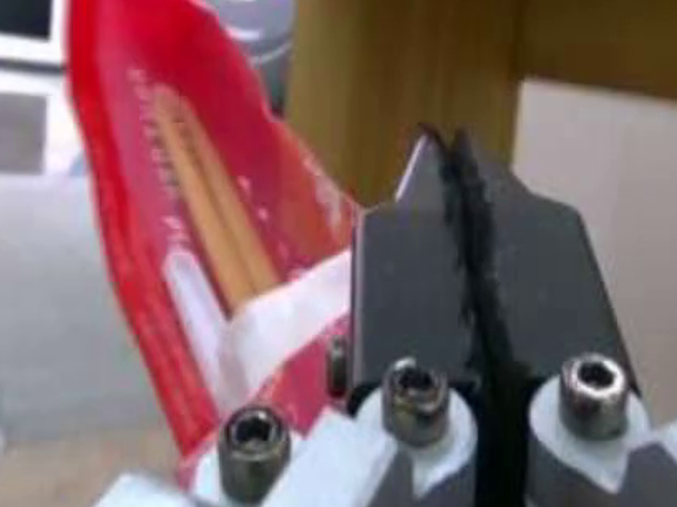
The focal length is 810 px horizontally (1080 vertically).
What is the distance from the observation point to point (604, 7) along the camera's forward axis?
99.5 centimetres

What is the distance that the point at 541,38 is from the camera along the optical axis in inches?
42.79

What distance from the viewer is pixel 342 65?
941 millimetres

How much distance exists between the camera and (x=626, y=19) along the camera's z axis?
0.975 m

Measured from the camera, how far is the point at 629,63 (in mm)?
987

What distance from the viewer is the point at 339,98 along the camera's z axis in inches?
37.35

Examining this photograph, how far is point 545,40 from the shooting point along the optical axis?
1.083 m
